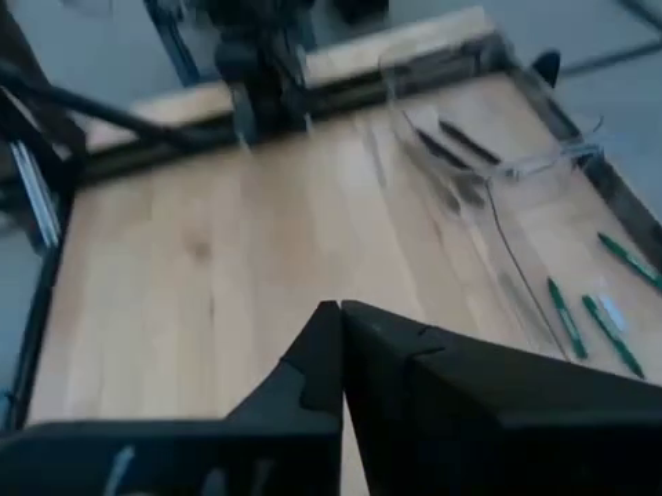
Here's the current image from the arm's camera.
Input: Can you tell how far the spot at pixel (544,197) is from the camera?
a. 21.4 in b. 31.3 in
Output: a
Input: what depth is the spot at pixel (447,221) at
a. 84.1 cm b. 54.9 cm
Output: b
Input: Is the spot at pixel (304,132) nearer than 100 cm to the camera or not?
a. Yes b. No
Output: a
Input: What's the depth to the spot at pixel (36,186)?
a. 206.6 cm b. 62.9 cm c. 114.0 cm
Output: b
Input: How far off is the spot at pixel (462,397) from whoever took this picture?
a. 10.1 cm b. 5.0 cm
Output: b
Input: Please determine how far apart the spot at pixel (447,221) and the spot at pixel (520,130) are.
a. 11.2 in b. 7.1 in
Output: b
